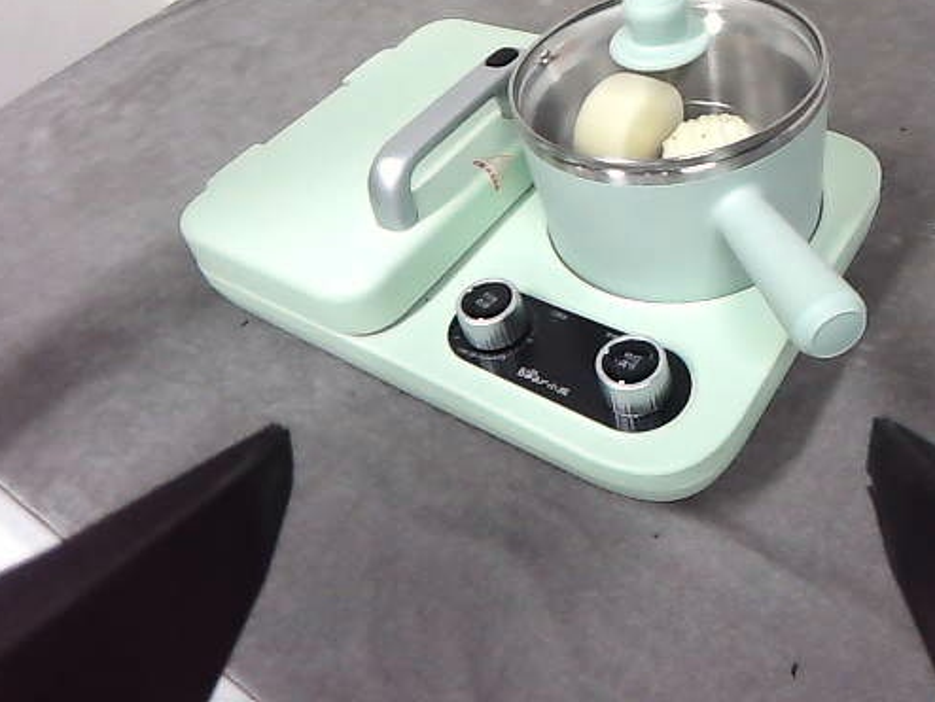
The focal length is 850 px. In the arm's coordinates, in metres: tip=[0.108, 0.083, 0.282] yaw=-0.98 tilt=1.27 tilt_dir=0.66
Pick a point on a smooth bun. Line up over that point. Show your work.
Smooth bun: at (631, 116)
Where the gripper would land: below the image
Error right in the image ≈ -0.002 m
Error up in the image ≈ 0.306 m
Image right, in the arm's axes = (cos(yaw), sin(yaw)) = (cos(-0.98), sin(-0.98)) = (0.557, -0.830)
Image up, in the arm's axes = (-sin(yaw), cos(yaw)) = (0.830, 0.557)
Move = error right · image right + error up · image up = -0.002 · (0.557, -0.830) + 0.306 · (0.830, 0.557) = (0.253, 0.172) m
Goal = tip + move = (0.108, 0.083) + (0.253, 0.172) = (0.361, 0.255) m
Length of the move = √(0.253² + 0.172²) = 0.306 m
Lined up before the move (within 0.02 m)? 0.306 ≥ 0.02, so no
